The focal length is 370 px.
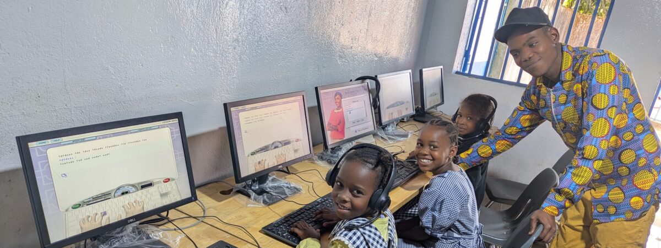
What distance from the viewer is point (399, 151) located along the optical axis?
226 centimetres

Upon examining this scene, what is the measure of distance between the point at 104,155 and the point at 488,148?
1713 mm

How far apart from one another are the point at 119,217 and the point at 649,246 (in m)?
3.51

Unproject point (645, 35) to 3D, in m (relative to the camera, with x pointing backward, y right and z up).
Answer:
(-2.47, 2.10, 0.59)

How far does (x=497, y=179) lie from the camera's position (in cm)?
274

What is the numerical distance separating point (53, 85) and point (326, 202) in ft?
3.21

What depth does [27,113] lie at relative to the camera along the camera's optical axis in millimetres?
1023

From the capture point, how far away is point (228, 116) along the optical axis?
4.50 ft

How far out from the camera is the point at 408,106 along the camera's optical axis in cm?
278

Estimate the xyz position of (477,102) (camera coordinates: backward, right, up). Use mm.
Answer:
(-2266, 901, 130)

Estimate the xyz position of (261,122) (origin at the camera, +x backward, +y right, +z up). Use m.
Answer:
(-1.52, -0.28, 0.01)

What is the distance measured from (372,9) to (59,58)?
5.99ft

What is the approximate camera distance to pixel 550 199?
4.77ft

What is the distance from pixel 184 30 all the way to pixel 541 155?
284cm

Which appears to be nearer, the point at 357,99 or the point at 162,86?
the point at 162,86

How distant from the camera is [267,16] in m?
1.67

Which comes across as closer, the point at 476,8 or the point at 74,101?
the point at 74,101

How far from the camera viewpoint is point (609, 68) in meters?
1.41

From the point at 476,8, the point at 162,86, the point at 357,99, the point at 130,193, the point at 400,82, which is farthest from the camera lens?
the point at 476,8

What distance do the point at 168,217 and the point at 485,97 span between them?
193 cm

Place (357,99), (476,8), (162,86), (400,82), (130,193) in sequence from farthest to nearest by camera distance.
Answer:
1. (476,8)
2. (400,82)
3. (357,99)
4. (162,86)
5. (130,193)

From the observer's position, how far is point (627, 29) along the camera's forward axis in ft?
8.26
